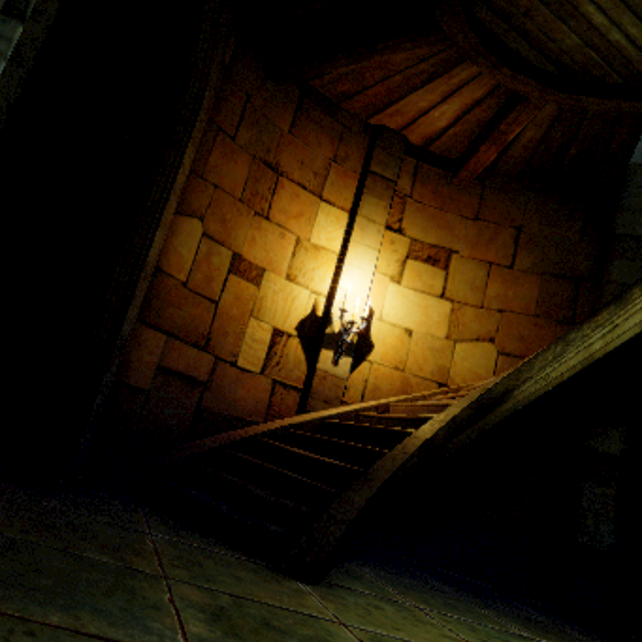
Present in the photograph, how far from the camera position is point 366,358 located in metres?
8.45

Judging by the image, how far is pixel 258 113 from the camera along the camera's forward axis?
749 cm

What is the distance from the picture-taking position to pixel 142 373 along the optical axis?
253 inches

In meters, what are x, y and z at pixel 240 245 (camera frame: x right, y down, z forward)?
(-1.04, -0.98, 7.42)

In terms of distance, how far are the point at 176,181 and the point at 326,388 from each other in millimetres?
3429

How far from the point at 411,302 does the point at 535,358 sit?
290cm

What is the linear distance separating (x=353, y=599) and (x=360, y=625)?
0.73 metres

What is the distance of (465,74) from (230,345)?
438 cm

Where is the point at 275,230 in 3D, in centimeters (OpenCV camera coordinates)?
(-62, -123, 784)

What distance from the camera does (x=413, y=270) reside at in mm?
8860

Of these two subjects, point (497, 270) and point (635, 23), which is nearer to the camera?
point (635, 23)

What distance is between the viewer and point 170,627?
109 inches

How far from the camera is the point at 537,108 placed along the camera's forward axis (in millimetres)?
6952

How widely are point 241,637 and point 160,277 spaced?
13.9 feet

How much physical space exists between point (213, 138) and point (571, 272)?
538 cm

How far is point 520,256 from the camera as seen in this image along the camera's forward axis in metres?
9.06

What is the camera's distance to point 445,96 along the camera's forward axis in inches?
307

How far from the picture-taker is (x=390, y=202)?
8.70 metres

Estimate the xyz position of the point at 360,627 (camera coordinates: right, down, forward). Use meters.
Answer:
(0.21, 1.84, 3.96)
